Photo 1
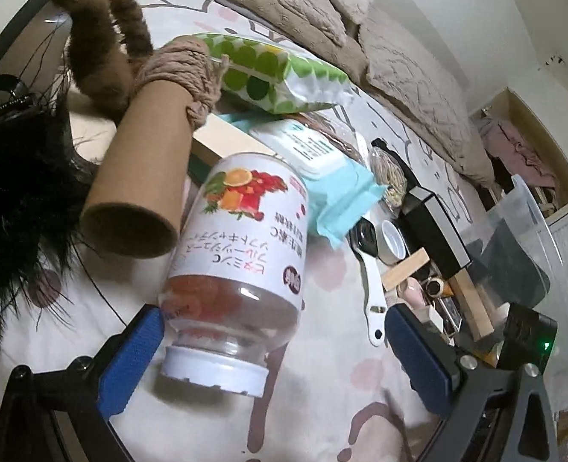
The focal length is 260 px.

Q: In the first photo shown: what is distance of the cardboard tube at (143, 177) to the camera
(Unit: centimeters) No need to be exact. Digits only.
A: 9
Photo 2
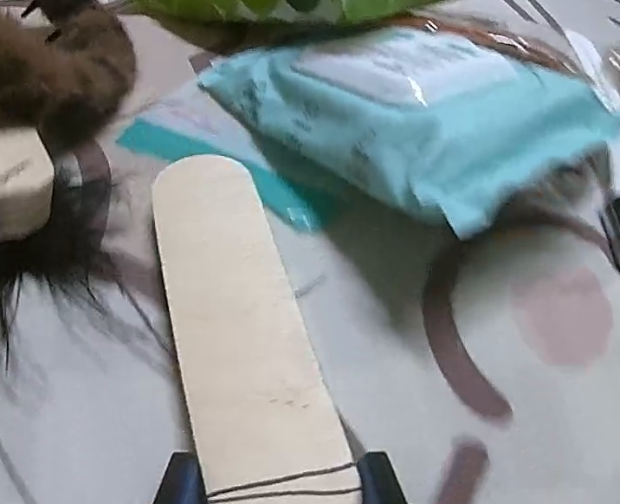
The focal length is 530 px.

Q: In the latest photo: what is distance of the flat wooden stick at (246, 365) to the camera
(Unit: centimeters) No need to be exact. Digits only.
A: 13
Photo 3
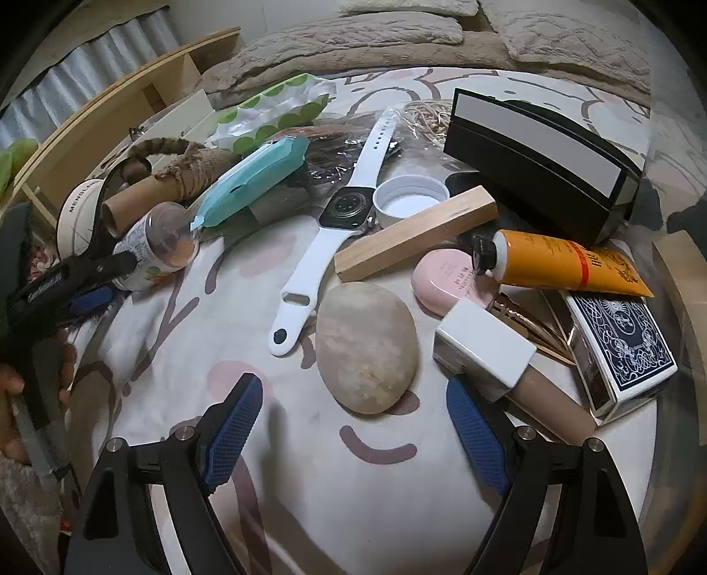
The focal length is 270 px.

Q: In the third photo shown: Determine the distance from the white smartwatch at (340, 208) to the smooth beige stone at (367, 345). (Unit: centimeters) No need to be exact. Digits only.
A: 10
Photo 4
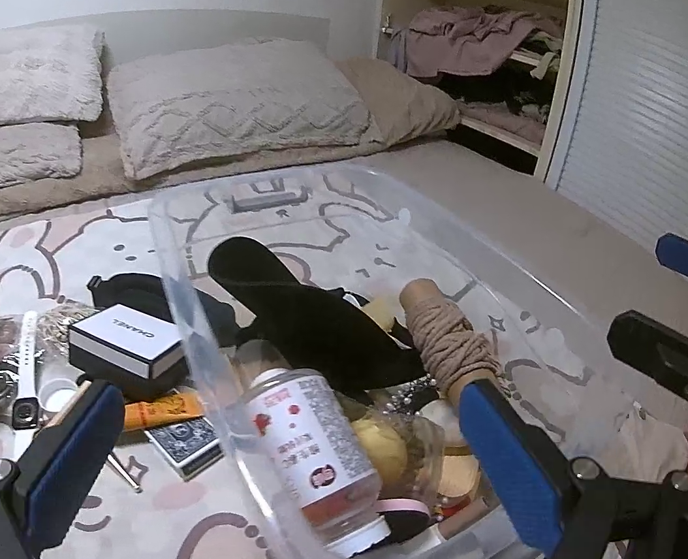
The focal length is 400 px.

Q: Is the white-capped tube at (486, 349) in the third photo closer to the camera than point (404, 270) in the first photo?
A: Yes
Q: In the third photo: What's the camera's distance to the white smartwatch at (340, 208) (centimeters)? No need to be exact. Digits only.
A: 18
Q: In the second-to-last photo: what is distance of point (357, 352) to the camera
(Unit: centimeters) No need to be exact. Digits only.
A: 11
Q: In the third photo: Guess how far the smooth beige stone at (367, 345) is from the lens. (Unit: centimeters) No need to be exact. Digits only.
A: 11
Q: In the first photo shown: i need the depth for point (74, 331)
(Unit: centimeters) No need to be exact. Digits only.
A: 9
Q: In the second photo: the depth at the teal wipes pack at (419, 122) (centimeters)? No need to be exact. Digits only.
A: 15
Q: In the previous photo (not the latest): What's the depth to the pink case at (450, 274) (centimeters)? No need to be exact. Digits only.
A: 12
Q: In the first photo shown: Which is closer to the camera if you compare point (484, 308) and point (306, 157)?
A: point (306, 157)
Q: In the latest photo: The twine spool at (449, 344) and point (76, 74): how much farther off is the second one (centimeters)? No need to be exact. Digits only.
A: 41
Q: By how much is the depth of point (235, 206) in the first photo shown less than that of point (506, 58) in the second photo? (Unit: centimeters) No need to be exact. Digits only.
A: 8
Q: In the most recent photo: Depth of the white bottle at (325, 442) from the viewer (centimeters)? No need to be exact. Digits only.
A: 21
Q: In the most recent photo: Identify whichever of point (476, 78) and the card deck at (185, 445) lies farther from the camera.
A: point (476, 78)
